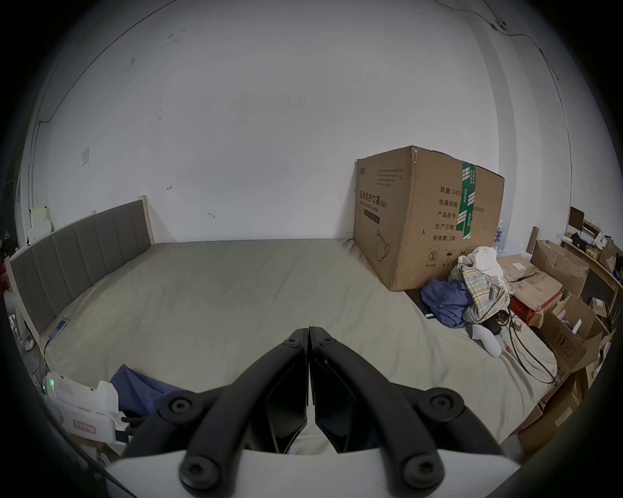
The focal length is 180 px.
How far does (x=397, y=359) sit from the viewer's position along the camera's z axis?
35.2cm

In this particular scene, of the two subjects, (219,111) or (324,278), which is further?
(219,111)

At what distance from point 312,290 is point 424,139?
120.1 cm

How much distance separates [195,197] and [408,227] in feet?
3.988

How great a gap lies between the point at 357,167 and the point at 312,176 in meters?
0.275

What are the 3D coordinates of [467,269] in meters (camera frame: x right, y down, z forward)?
(0.517, 0.066, 0.468)

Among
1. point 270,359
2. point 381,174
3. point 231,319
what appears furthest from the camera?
point 381,174

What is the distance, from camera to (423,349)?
365 millimetres

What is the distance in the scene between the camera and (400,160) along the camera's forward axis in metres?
0.513

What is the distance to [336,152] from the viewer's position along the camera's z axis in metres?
0.988

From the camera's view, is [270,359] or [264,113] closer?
[270,359]

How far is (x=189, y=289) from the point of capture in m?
0.592

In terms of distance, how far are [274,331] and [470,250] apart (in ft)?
2.545

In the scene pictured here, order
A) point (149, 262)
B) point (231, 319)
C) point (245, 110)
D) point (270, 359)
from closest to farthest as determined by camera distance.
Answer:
point (270, 359) < point (231, 319) < point (149, 262) < point (245, 110)

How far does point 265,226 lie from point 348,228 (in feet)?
1.732

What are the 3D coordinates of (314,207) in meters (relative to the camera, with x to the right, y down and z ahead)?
(0.017, -0.261, 1.110)

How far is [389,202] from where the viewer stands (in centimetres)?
63.0

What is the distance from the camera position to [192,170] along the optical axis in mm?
965

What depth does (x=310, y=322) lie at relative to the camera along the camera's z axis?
1.583 ft

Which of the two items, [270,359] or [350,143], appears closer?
[270,359]

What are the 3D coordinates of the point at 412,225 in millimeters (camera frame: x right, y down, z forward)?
(320, -76, 530)

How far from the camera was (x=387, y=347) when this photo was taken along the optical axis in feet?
1.279

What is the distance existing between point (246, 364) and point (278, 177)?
3.188 feet
